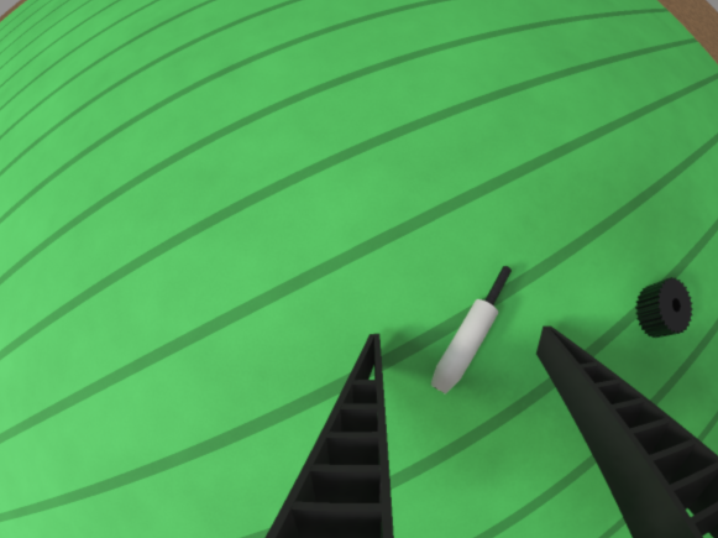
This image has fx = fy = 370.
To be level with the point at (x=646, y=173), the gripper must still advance 5.4 centimeters.
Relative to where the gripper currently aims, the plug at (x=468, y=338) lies 0.0 centimeters right and 0.5 centimeters up.
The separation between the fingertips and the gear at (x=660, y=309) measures 8.9 centimeters.
